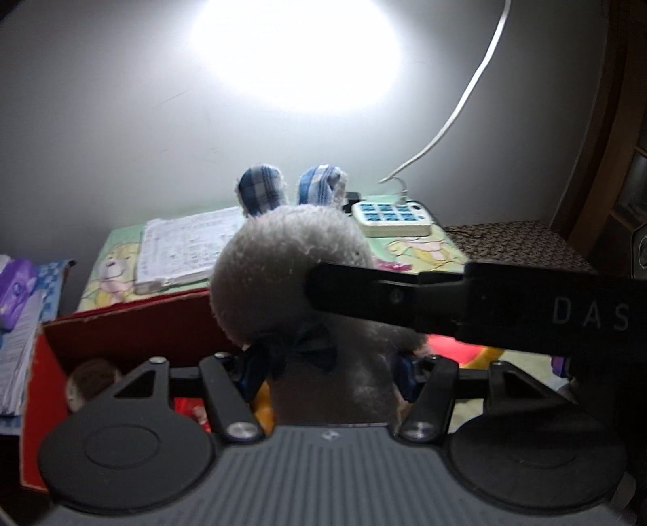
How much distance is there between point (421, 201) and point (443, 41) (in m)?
0.462

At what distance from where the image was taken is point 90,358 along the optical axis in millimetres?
253

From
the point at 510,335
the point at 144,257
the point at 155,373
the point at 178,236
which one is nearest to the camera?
the point at 510,335

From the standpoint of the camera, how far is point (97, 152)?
447mm

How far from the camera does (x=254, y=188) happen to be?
5.32 inches

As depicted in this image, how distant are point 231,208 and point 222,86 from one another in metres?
0.268

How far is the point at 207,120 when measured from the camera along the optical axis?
0.513m

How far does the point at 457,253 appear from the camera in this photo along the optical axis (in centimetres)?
60.6

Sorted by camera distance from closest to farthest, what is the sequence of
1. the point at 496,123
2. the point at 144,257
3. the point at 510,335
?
the point at 510,335 → the point at 144,257 → the point at 496,123

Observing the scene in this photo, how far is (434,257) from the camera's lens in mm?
587

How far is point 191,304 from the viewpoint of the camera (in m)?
0.280

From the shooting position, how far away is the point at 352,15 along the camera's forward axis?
451mm

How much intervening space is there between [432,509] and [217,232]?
58.9cm

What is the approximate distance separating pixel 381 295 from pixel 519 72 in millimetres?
975

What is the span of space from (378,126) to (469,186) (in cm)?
40.0

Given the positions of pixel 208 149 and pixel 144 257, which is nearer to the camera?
pixel 144 257

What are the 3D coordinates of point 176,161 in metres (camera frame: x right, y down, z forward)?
(-0.328, -0.226, 0.541)

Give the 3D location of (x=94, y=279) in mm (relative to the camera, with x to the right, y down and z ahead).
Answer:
(-452, 19, 436)

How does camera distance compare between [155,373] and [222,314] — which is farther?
[222,314]

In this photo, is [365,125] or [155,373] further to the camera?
[365,125]

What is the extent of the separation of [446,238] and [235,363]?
62.4 centimetres

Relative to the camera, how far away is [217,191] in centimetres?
61.8

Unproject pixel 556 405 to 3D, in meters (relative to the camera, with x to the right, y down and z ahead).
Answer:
(0.060, 0.037, 0.058)
